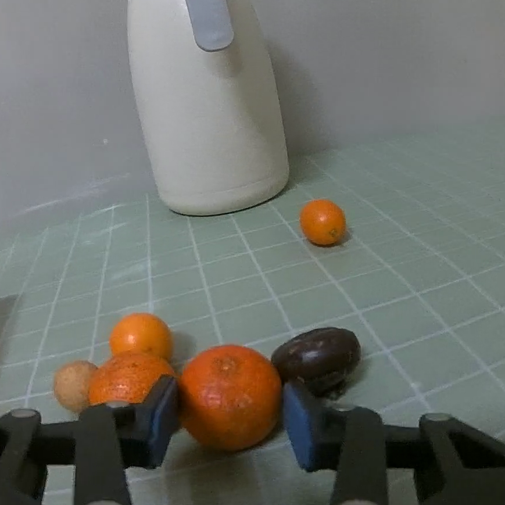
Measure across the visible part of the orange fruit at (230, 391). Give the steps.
Physical size ≈ 3.8 cm
Edge pixels: (230, 345), (230, 450)
Size in the image = 450 − 345 = 105 px
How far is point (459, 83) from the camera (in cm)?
49.5
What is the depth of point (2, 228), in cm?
48.7
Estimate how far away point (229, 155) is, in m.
0.347
